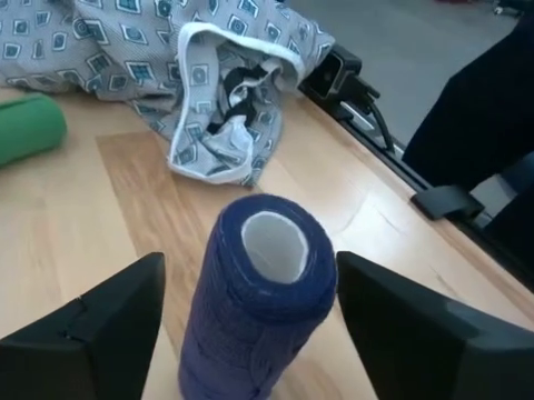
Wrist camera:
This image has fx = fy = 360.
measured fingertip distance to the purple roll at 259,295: 0.026 metres
